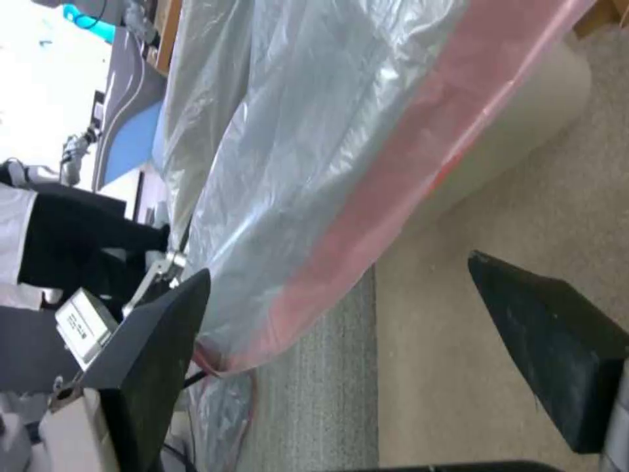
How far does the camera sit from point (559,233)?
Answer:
approx. 39.9 cm
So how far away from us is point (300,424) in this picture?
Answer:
approx. 79.2 cm
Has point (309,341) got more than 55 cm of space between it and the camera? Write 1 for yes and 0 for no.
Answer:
1
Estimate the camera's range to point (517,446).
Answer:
approx. 40.1 cm
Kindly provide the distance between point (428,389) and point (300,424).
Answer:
approx. 38.7 cm
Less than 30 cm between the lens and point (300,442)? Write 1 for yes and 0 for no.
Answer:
0
